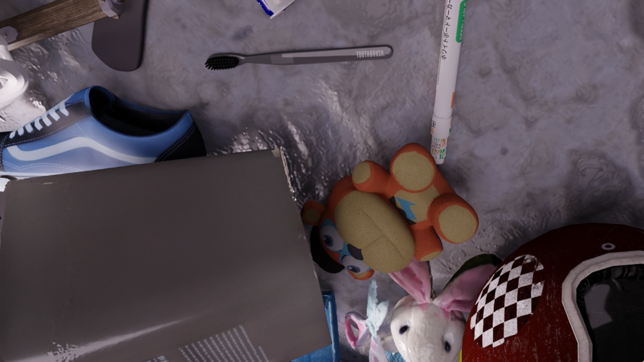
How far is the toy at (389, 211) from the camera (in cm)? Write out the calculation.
Edges: (313, 260), (466, 201)
True size: about 15.2 cm
Size in the image = sqrt((466 - 313)^2 + (260 - 201)^2) = 164 px
Focal length: about 550 px
Distance from the camera = focal length * true size / size in the image = 550 * 15.2 / 164 = 51.0 cm
